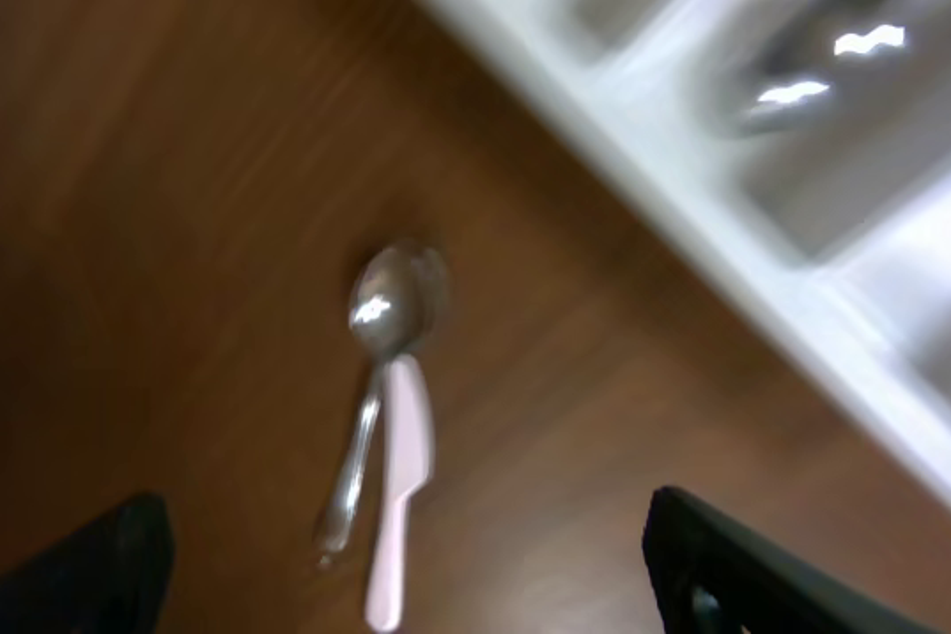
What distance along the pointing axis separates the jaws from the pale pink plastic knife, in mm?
178

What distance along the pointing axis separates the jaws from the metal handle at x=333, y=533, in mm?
179

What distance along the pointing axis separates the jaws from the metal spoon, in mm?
192

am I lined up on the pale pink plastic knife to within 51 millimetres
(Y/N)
N

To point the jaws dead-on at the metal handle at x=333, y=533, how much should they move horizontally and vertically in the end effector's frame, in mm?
left 46 / down 194

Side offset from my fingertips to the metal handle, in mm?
left 46

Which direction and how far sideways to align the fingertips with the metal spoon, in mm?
left 7

